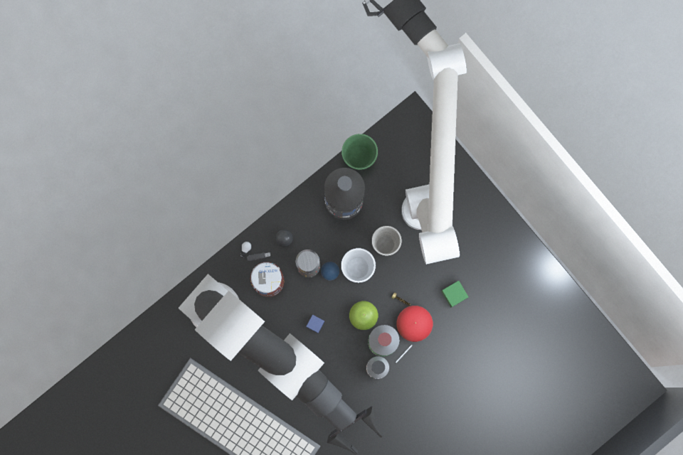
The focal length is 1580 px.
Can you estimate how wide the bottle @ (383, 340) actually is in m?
Best guess: 0.07 m.
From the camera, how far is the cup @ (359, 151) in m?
About 3.66 m from the camera.
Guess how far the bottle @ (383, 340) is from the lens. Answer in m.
The bottle @ (383, 340) sits about 3.45 m away.
